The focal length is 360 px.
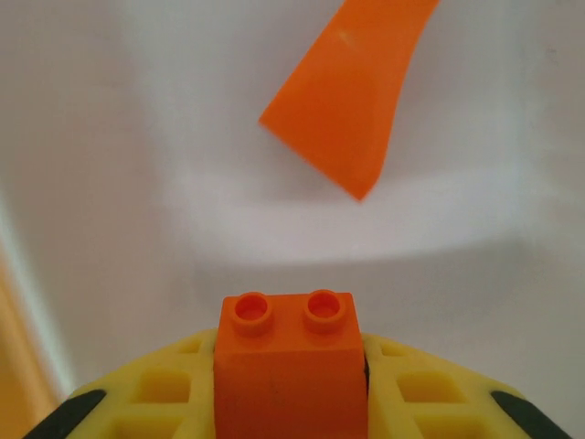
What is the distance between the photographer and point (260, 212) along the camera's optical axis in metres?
0.141

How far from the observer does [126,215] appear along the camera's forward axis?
12.1cm

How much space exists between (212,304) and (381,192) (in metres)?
0.085

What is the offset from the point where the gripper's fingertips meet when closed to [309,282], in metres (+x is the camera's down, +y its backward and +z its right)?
(-0.008, -0.054, 0.005)

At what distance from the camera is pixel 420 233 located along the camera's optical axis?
138 millimetres

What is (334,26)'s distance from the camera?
0.094 m

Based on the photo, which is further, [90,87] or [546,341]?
[546,341]

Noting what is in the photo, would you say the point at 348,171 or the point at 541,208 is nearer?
the point at 348,171

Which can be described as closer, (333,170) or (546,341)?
(333,170)

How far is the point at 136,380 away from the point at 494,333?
13.8 cm

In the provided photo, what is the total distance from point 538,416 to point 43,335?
10.7 centimetres

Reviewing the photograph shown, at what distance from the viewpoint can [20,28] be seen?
9.2 centimetres

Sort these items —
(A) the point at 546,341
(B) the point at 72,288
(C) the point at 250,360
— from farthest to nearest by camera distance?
1. (A) the point at 546,341
2. (B) the point at 72,288
3. (C) the point at 250,360

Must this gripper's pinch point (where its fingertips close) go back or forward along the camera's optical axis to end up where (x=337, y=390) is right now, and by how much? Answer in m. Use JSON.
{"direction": "back", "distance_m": 0.025}

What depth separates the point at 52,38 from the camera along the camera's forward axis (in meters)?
0.101

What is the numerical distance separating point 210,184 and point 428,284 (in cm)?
9.5

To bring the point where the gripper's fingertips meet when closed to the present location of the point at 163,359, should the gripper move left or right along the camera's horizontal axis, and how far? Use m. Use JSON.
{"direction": "left", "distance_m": 0.028}

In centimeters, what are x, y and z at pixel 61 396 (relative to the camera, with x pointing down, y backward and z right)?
(4.8, -9.4, -6.2)

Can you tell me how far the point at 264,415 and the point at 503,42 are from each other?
0.131 meters

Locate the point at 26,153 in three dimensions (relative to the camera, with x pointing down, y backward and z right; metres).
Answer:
(-0.016, -0.088, -0.067)

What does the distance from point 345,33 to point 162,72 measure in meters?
0.071

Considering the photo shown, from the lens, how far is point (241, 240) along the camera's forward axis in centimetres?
14.5

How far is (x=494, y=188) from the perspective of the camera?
130 millimetres

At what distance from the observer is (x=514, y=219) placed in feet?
0.434

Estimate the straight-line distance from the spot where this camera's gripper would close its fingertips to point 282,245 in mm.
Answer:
56

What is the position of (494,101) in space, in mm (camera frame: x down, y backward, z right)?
(-39, -122, 68)

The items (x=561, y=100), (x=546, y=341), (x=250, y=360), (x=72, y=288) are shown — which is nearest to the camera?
(x=250, y=360)
